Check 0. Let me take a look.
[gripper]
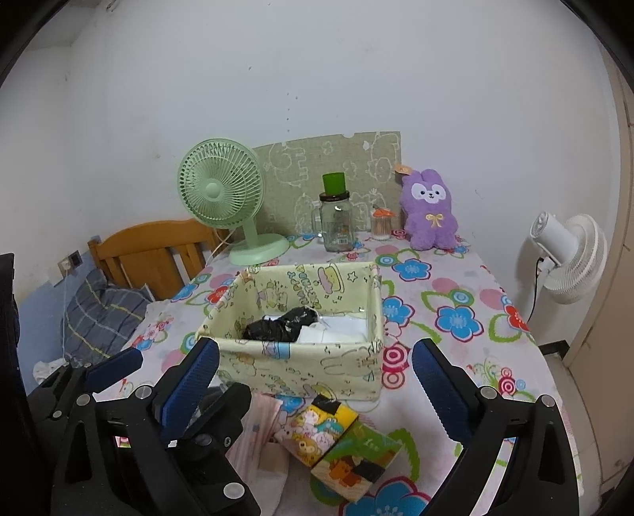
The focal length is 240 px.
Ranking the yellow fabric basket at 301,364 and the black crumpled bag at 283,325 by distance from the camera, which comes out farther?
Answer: The black crumpled bag is farther.
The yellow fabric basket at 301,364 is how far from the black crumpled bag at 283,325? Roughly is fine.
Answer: That's roughly 0.12 m.
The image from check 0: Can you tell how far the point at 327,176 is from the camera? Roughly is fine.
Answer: 0.52 m, roughly.
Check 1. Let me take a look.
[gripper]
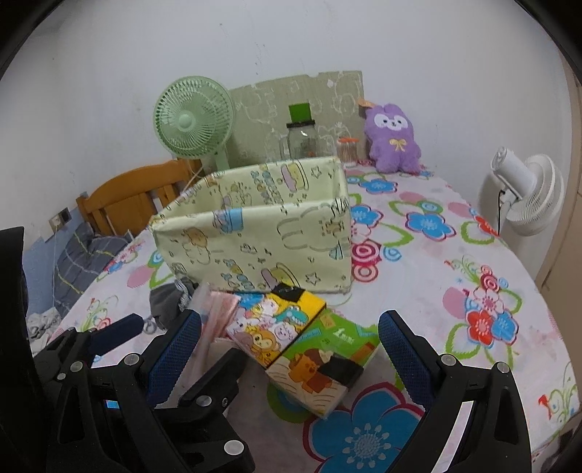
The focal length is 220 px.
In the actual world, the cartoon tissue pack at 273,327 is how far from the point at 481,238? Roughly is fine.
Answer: It's about 0.30 m.
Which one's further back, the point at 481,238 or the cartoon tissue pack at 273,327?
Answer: The point at 481,238 is more distant.
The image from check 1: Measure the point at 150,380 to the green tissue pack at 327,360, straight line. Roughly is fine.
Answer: That's roughly 0.11 m.
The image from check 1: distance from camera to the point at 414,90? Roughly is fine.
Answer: Maybe 0.45 m.
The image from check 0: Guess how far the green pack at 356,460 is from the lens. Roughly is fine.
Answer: 0.17 m or so.
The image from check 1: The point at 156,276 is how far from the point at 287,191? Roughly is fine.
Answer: Somewhere around 0.23 m.
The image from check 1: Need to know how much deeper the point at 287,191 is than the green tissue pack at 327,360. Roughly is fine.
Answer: Just about 0.17 m.
